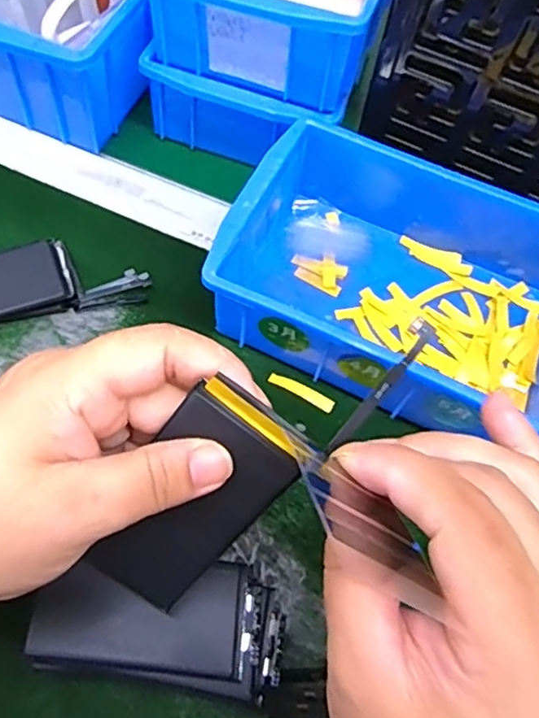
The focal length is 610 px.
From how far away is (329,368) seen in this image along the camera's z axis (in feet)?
1.096

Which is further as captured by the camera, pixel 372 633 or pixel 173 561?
pixel 173 561

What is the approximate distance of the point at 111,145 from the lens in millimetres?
436

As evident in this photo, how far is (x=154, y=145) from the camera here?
44.5 cm

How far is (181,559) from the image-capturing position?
0.702ft

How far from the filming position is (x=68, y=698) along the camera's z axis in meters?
0.265

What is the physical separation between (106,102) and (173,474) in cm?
30.8

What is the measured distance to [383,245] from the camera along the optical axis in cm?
39.2

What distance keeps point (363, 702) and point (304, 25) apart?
1.014 feet

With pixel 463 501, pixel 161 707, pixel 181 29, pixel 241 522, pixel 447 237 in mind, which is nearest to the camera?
pixel 463 501

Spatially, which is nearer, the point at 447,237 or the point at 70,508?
the point at 70,508

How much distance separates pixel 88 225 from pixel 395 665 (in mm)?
310

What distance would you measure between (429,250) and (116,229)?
0.199 meters

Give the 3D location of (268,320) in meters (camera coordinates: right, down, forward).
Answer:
(-0.001, -0.020, 0.321)

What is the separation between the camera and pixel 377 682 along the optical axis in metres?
0.158

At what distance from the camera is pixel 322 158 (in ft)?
1.228

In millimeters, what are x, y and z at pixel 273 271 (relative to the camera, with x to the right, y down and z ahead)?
(2, -54, 375)

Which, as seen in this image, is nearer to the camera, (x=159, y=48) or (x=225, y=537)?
(x=225, y=537)

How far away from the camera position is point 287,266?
0.379 meters

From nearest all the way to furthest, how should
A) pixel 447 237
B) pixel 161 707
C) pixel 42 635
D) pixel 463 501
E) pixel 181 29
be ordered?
pixel 463 501 < pixel 42 635 < pixel 161 707 < pixel 181 29 < pixel 447 237

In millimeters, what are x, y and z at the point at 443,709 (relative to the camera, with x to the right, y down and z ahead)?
(41, 84, 150)

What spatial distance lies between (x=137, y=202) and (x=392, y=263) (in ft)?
0.562

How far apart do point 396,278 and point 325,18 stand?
150 mm
